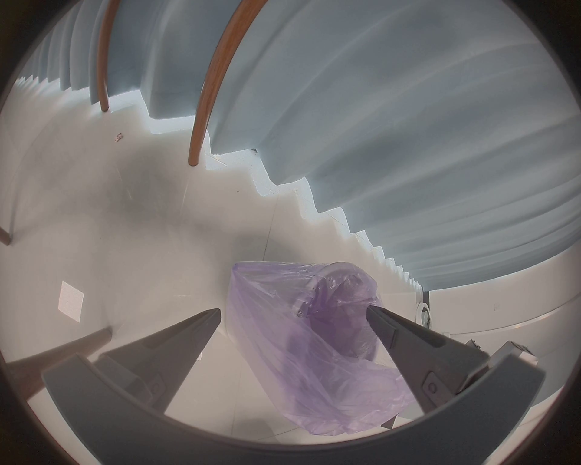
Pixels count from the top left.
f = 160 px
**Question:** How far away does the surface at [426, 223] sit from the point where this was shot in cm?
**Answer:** 54.9

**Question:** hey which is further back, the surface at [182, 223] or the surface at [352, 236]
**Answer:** surface at [352, 236]

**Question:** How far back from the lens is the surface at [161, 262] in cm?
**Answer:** 25.9

